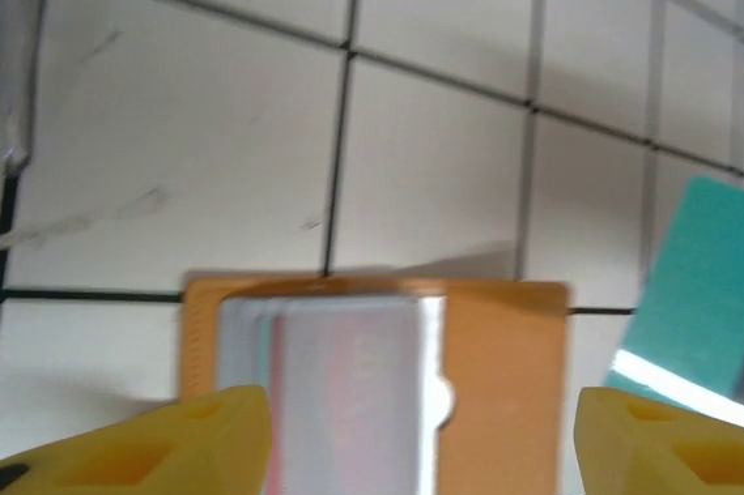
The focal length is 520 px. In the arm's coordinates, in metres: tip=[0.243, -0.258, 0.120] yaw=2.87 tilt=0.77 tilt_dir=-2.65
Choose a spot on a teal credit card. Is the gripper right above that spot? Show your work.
Teal credit card: pixel (734, 314)
Where the gripper would land: (258, 334)
Offset right in the picture ≈ 0.103 m
Offset up in the picture ≈ 0.010 m
Picture right, in the arm's axes = (cos(yaw), sin(yaw)) = (cos(2.87), sin(2.87)) = (-0.963, 0.268)
Picture up, in the arm's axes = (-sin(yaw), cos(yaw)) = (-0.268, -0.963)
Move = offset right × picture right + offset up × picture up = 0.103 × (-0.963, 0.268) + 0.010 × (-0.268, -0.963) = (-0.102, 0.018) m
New position = tip + move = (0.243, -0.258) + (-0.102, 0.018) = (0.141, -0.240) m
Length of the move = √((-0.102)² + 0.018²) = 0.104 m
Lined up (within 0.02 m)? 0.104 ≥ 0.02, so no
